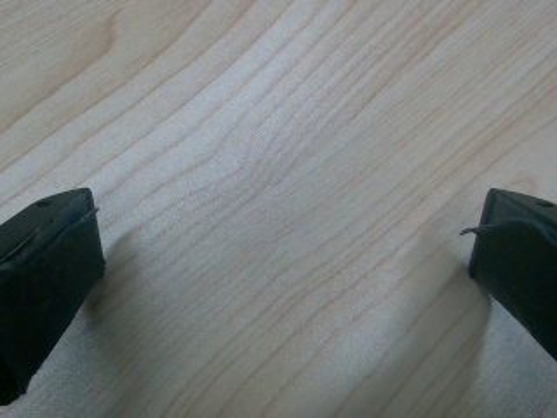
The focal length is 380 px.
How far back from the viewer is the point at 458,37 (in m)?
0.135

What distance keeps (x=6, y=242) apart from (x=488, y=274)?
95 millimetres

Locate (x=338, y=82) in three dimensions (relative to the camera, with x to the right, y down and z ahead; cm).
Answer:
(1.9, -4.1, 12.4)

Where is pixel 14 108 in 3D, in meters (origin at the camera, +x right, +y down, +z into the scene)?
(-0.083, -0.032, 0.114)

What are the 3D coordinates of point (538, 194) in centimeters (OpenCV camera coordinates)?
(7.5, -0.4, 11.2)

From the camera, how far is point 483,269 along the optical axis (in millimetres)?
90

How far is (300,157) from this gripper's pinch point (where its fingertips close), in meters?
0.017

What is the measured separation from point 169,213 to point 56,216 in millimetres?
36

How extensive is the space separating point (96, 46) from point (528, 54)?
0.148 meters

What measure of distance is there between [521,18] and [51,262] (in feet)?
0.552

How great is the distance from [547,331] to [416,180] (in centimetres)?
5.2

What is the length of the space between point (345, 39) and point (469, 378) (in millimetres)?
109

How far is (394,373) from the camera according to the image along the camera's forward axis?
90 mm

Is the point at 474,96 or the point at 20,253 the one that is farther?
the point at 474,96

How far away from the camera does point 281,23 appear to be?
0.134 metres

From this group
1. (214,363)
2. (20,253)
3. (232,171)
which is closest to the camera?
(20,253)

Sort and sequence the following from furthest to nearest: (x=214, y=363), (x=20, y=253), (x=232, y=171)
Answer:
1. (x=232, y=171)
2. (x=214, y=363)
3. (x=20, y=253)

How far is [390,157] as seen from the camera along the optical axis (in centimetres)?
11.4

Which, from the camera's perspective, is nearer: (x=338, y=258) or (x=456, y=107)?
(x=338, y=258)

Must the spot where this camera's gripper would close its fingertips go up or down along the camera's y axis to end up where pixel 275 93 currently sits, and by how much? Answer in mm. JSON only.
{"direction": "up", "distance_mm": 39}

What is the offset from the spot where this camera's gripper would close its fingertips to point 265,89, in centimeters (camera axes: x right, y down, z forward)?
(-0.8, -4.0, 1.0)

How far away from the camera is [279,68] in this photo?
126mm

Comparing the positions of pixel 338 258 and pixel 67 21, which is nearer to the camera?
pixel 338 258

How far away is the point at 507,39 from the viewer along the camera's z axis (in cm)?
13.6

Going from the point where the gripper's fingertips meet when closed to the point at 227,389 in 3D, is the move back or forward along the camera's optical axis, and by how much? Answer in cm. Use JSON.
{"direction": "back", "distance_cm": 2.5}

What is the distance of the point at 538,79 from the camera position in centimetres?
13.0

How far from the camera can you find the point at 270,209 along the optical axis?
10.5 cm
